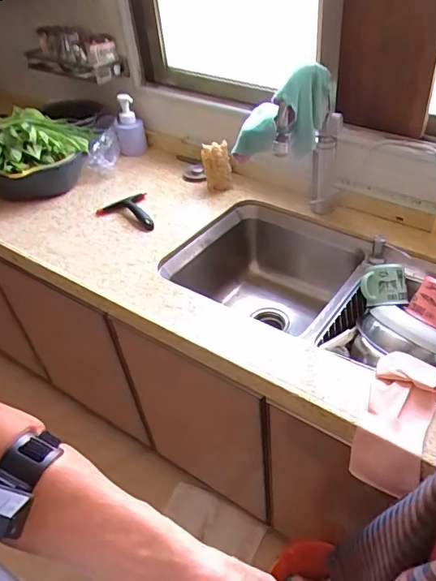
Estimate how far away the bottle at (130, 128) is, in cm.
140.9
